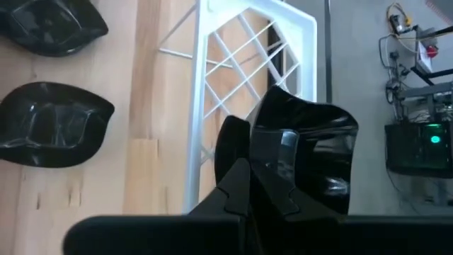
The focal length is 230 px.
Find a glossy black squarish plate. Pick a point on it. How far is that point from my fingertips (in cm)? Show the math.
Where the fingertips would meet: at (248, 168), depth ≈ 10.9 cm
Glossy black squarish plate: at (55, 116), depth ≈ 23.6 cm
Forward = object depth - fingertip depth = 23.6 - 10.9 = 12.7 cm
Right of the fingertips ≈ -18.8 cm
Down from the fingertips ≈ -3.1 cm
Total distance = √(forward² + right² + down²) = √(12.7² + (-18.8)² + (-3.1)²) = 22.9 cm
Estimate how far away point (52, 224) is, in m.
0.24
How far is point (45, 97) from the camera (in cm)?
23.3
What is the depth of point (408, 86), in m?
2.51
